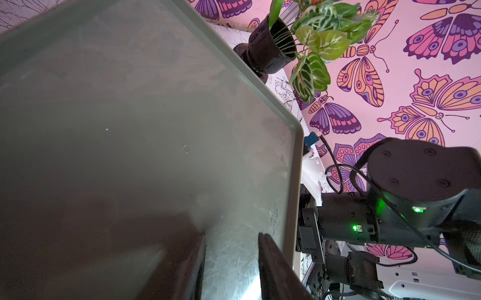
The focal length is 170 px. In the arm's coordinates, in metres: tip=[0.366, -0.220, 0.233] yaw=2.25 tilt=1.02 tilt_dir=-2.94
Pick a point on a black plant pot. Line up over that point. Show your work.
Black plant pot: at (263, 55)
Going straight down, the gripper lands at: (219, 239)
Gap right in the image ≈ 0.124 m
Gap up in the image ≈ 0.289 m
Image right, in the arm's axes = (cos(yaw), sin(yaw)) = (cos(2.25), sin(2.25)) = (-0.628, 0.778)
Image up, in the arm's axes = (-sin(yaw), cos(yaw)) = (-0.778, -0.628)
Move = gap right · image right + gap up · image up = 0.124 · (-0.628, 0.778) + 0.289 · (-0.778, -0.628) = (-0.303, -0.085) m
New position = tip + move = (0.366, -0.220) + (-0.303, -0.085) = (0.063, -0.305) m
Length of the move = √((-0.303)² + (-0.085)²) = 0.315 m
Lined up to begin with (within 0.02 m)? 0.315 ≥ 0.02, so no
